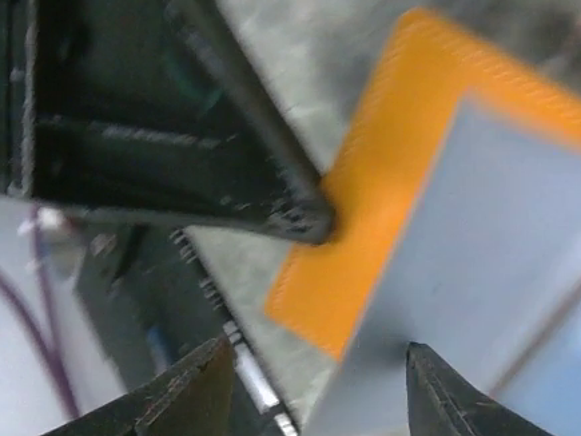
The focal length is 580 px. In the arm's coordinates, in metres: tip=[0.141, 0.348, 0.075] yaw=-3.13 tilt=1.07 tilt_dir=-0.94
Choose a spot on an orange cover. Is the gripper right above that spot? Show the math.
Orange cover: at (440, 66)
Going straight down, the gripper lands at: (455, 328)
Gap right in the image ~ 0.021 m (measured in the arm's xy plane; from this camera angle, the point appears left of the landing spot)
Gap up in the image ~ 0.073 m
Image right, in the arm's axes = (cos(yaw), sin(yaw)) = (cos(-3.13), sin(-3.13)) = (-1.000, -0.012)
Image up, in the arm's axes = (-sin(yaw), cos(yaw)) = (0.012, -1.000)
Move = gap right * image right + gap up * image up = 0.021 * (-1.000, -0.012) + 0.073 * (0.012, -1.000) = (-0.020, -0.073) m
Target = tip + move = (0.141, 0.348) + (-0.020, -0.073) = (0.121, 0.275) m
Length of the move = sqrt((-0.020)**2 + (-0.073)**2) = 0.076 m
Lined up (within 0.02 m)? 0.076 >= 0.02, so no
